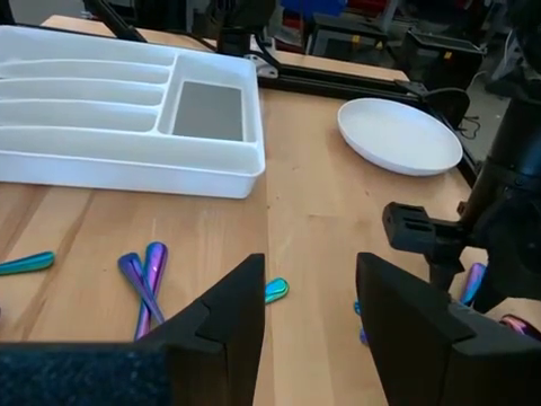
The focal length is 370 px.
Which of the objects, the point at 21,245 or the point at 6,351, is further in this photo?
the point at 21,245

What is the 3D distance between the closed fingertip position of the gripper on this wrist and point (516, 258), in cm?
21.0

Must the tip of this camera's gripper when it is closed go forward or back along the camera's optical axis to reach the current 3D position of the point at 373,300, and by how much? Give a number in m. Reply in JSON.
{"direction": "back", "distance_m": 0.019}

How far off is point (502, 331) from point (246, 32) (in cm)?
61.0

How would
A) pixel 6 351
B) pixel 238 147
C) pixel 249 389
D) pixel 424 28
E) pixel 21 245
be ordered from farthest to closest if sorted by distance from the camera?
pixel 424 28 > pixel 238 147 > pixel 21 245 > pixel 249 389 > pixel 6 351

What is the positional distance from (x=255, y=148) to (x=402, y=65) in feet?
7.32

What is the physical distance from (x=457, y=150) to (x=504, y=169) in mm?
299

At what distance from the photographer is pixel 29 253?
0.33 metres

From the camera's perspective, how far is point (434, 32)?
3.20m

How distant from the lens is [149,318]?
29.5cm

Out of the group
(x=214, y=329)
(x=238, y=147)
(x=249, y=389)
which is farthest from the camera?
(x=238, y=147)

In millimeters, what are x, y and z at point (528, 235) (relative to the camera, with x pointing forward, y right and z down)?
(247, 178, 22)

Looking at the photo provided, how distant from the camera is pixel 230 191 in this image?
0.40 m

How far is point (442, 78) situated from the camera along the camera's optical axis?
7.427 ft

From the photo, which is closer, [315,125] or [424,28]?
[315,125]

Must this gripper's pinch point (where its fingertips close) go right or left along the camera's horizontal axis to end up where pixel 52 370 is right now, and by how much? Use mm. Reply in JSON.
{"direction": "left", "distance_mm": 33}

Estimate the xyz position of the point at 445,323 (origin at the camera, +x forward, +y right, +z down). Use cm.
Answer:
(6.5, 3.2, 2.2)

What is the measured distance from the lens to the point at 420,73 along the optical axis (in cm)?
223.3

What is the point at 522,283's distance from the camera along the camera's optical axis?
24.9 cm

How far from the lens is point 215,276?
33.9 cm

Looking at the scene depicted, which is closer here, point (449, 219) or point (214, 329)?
point (214, 329)

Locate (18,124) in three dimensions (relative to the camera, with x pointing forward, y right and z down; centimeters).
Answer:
(43.2, -29.8, -9.3)

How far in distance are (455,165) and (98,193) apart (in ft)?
1.63

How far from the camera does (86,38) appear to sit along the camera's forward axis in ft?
1.79

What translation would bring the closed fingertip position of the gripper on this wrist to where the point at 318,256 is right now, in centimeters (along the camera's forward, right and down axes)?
(26.8, 3.7, 3.6)

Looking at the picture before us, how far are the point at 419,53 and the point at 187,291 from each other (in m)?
2.28

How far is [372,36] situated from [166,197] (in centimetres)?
220.2
